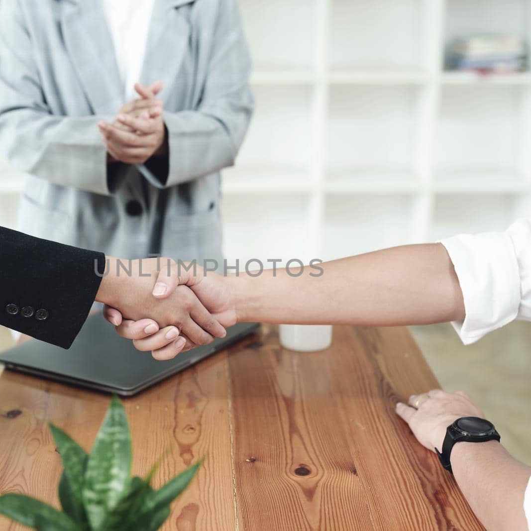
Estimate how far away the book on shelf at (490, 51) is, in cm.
316.0
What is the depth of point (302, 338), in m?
1.280
